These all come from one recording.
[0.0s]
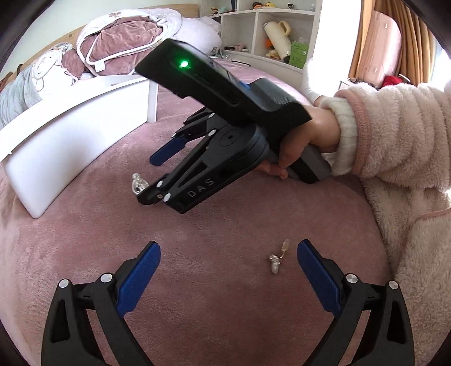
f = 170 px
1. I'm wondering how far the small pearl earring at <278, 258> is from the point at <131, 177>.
7.2 in
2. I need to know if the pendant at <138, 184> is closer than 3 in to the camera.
no
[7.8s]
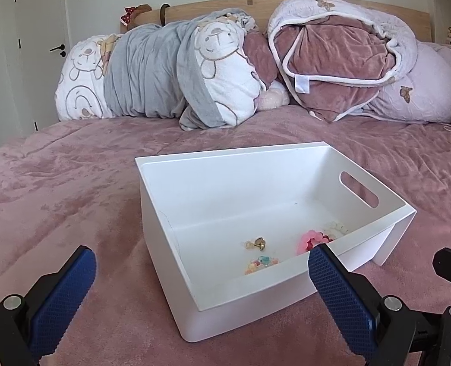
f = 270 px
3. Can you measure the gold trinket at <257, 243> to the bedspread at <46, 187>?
19.9 in
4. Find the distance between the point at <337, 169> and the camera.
15.0 in
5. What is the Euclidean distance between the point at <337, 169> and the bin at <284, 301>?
9.0 in
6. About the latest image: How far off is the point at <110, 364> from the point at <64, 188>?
18.1 in
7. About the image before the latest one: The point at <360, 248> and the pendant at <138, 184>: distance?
10.0 in
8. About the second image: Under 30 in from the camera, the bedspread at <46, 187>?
yes
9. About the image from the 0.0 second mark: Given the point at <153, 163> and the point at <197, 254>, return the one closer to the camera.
the point at <197, 254>
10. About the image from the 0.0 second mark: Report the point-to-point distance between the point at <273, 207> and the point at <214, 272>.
3.5 in
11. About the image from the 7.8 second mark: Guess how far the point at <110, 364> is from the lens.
6.5 in
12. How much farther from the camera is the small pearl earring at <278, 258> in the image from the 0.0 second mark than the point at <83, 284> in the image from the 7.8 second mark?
1.8 in
